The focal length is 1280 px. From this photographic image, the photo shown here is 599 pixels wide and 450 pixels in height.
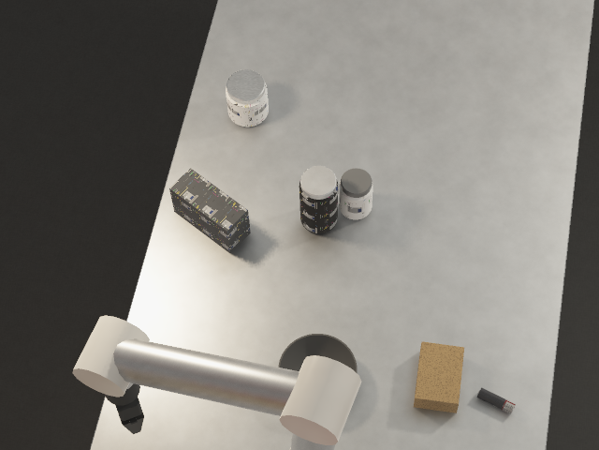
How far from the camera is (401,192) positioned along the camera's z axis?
262.3cm

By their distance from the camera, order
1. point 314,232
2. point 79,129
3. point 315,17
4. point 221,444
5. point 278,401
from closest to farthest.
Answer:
1. point 278,401
2. point 221,444
3. point 314,232
4. point 315,17
5. point 79,129

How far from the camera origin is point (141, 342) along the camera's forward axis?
1985mm

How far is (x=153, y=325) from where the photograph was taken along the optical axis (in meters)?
2.49

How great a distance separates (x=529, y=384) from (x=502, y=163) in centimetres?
48.9

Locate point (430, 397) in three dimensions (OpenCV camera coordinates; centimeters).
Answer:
(24.1, 31.8, 235.7)

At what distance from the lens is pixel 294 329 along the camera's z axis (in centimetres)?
248.0

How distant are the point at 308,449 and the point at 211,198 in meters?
0.73

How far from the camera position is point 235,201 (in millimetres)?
2513

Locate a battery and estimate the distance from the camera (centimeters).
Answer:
(496, 400), 238.0 centimeters

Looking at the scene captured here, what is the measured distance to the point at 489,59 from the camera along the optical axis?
277.9 cm

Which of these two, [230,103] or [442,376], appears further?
[230,103]

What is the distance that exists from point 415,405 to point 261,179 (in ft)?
1.91

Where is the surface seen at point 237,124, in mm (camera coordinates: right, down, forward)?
(-132, -213, 2703)

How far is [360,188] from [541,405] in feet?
1.77

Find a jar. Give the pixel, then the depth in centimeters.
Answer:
(356, 194), 250.5 centimeters

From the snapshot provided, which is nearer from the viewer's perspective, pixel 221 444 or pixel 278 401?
pixel 278 401

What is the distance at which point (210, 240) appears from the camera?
2578 mm

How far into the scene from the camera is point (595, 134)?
12.421ft
